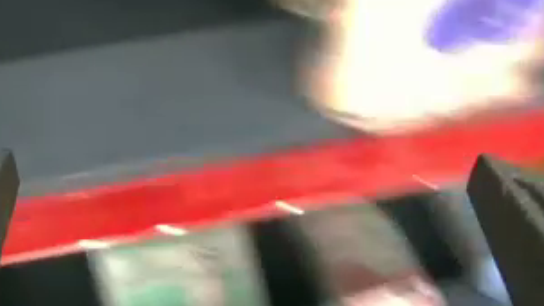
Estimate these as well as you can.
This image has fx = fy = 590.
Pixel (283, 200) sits 37.7 centimeters from the camera.
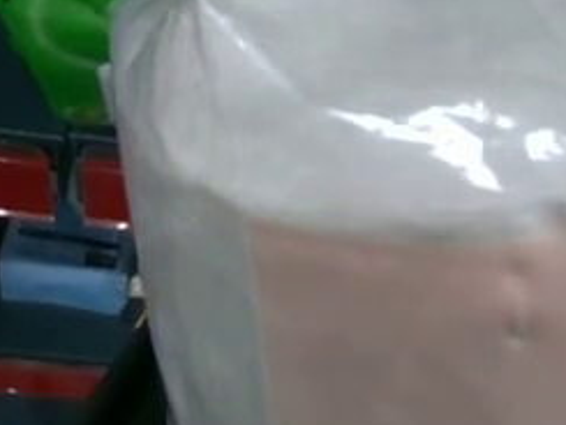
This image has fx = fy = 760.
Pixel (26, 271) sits 74.5 centimeters from the camera.
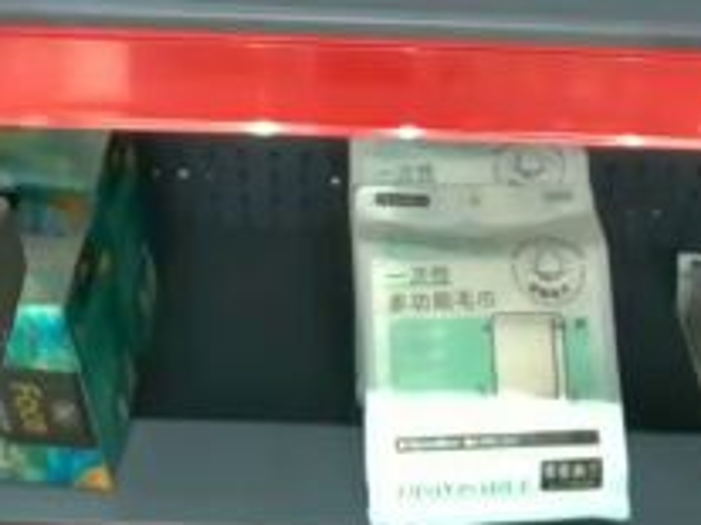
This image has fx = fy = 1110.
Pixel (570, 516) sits 69.5 centimeters from the camera.
